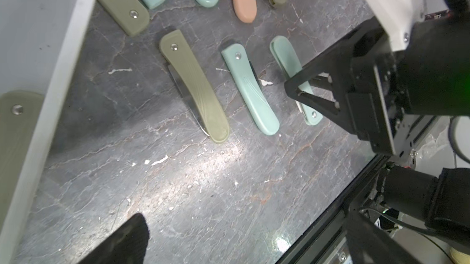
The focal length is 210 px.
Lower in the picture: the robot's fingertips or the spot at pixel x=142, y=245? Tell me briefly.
In the picture, the spot at pixel x=142, y=245 appears lower than the robot's fingertips.

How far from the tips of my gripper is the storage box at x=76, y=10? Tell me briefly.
4.6 inches in a straight line.

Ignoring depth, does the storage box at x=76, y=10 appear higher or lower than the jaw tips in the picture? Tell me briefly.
The storage box at x=76, y=10 is higher in the picture.

